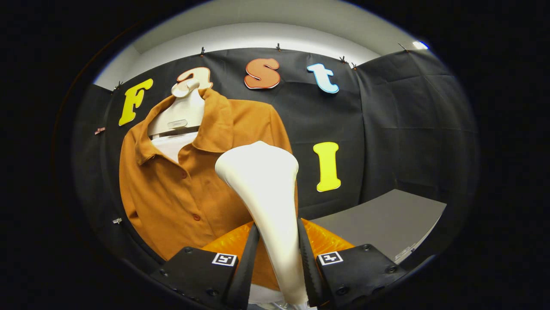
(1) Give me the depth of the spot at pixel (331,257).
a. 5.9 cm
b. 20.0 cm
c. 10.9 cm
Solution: a.
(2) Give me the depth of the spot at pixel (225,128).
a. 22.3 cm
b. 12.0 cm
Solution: a.
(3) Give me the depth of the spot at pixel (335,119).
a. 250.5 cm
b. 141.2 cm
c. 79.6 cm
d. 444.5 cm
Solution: c.
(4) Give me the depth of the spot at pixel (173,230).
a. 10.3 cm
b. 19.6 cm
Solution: b.
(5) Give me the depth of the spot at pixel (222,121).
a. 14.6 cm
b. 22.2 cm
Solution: b.
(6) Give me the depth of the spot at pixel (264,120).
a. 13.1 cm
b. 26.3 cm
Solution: b.
